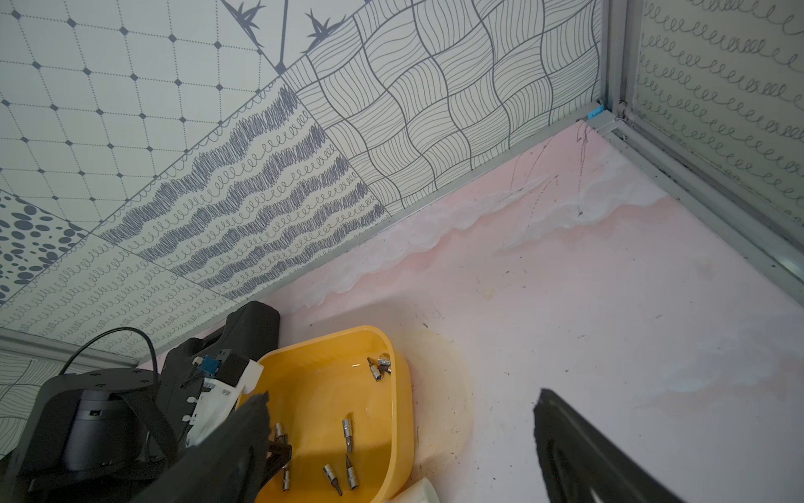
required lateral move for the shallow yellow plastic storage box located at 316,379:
Left.
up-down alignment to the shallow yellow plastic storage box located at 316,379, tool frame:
Down: 0.257 m.
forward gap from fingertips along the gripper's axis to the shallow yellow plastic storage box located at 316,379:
0.221 m.
